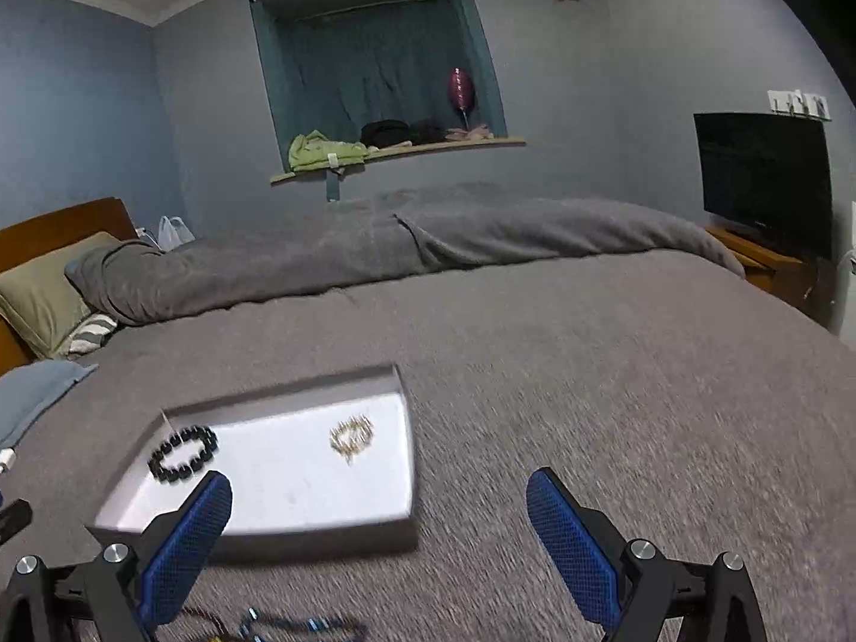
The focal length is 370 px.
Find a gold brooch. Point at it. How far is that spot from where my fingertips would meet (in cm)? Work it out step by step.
Where the fingertips would meet: at (378, 475), depth ~ 12.9 cm
Gold brooch: at (351, 435), depth ~ 33.2 cm
Ahead = object depth - fingertip depth = 33.2 - 12.9 = 20.3 cm
Right of the fingertips ~ -2.3 cm
Down from the fingertips ~ 2.0 cm
Distance = sqrt(ahead**2 + right**2 + down**2) = sqrt(20.3**2 + (-2.3)**2 + 2.0**2) = 20.5 cm
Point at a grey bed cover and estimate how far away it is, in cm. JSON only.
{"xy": [687, 403], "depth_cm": 24.3}
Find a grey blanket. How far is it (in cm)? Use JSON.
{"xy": [404, 233], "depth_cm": 74.7}
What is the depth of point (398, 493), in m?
0.261
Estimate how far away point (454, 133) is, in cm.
217.7
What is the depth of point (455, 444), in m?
0.293
